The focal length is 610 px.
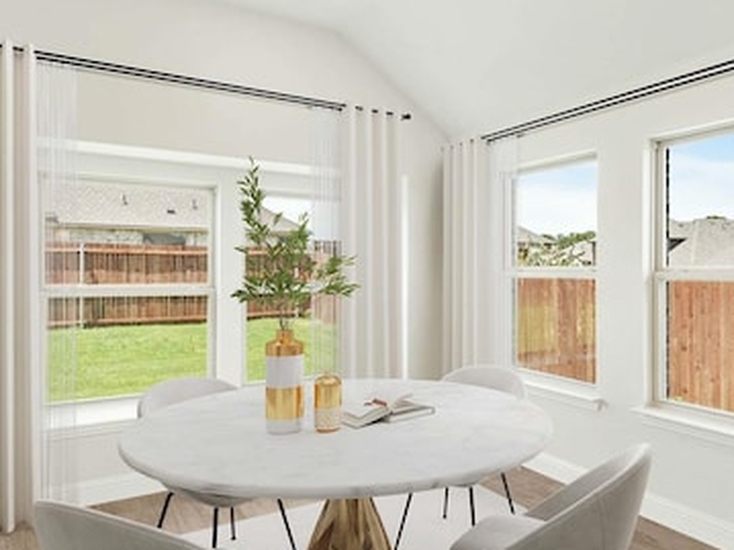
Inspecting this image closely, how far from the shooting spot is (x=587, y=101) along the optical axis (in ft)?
10.7

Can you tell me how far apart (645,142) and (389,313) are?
1981 millimetres

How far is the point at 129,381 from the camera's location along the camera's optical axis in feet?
13.7

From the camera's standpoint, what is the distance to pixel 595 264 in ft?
11.0

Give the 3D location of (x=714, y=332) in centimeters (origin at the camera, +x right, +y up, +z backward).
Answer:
(170, -28, -274)

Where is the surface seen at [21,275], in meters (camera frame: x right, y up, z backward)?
(-1.63, 0.00, -3.33)

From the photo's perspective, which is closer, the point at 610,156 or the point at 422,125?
the point at 610,156

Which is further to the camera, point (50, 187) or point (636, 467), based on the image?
point (50, 187)

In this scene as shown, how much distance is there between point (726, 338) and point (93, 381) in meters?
3.64

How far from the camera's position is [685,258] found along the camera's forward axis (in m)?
2.88

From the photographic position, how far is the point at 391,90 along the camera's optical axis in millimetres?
4338

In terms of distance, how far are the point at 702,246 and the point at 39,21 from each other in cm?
357

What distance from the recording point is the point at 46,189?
3394 millimetres

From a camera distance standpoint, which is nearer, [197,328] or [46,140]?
[46,140]

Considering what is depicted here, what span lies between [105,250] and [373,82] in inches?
78.9

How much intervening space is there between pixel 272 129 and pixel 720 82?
8.61 feet

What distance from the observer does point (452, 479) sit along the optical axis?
4.82 feet

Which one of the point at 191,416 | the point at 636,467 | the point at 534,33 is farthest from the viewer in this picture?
the point at 534,33

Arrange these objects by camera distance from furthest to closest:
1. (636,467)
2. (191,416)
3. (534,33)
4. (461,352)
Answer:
(461,352), (534,33), (191,416), (636,467)

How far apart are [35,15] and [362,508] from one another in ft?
9.91

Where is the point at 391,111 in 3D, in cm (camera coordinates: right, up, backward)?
(19, 113, -422)

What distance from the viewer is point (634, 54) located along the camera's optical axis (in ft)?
9.29

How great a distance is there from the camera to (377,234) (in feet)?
13.5
